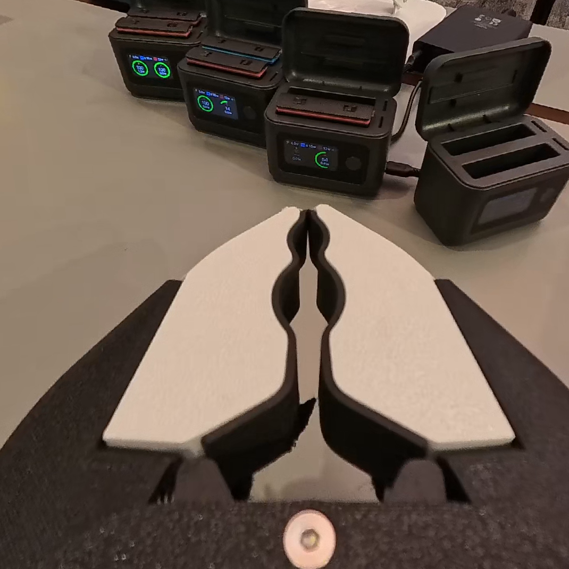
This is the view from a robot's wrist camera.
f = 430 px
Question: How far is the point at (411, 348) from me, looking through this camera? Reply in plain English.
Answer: Along the camera's viewing axis, the point at (411, 348) is 79 mm out.

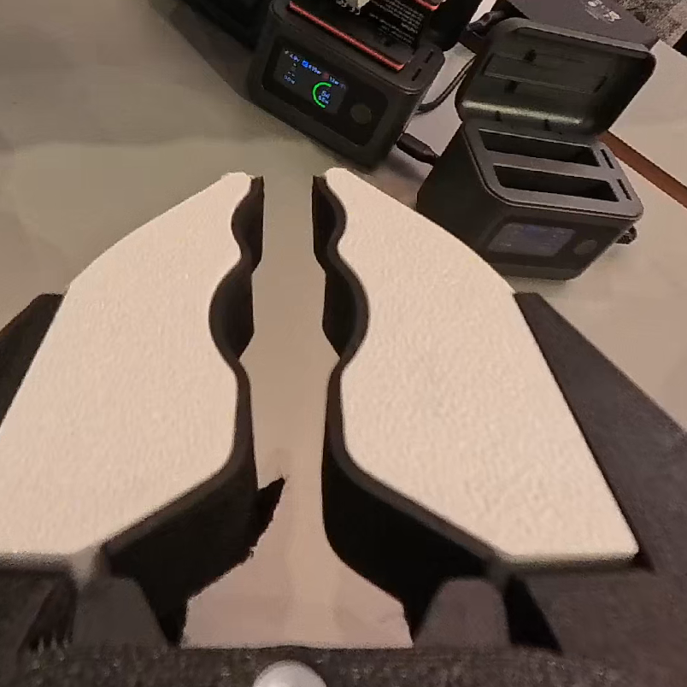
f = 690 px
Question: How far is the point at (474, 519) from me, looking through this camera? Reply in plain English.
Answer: Along the camera's viewing axis, the point at (474, 519) is 71 mm out.

